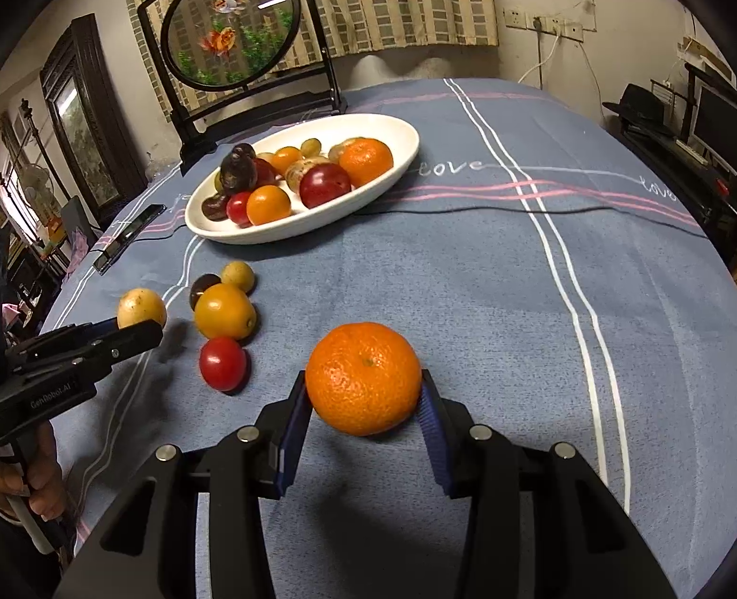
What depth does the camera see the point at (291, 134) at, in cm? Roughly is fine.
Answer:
35 cm
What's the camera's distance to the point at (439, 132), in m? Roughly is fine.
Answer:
0.31 m
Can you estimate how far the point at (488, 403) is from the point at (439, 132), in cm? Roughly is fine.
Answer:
32 cm
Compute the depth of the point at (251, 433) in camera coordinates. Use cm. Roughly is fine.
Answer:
7 cm
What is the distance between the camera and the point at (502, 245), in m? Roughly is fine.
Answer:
0.18 m
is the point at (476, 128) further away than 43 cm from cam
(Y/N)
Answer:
N
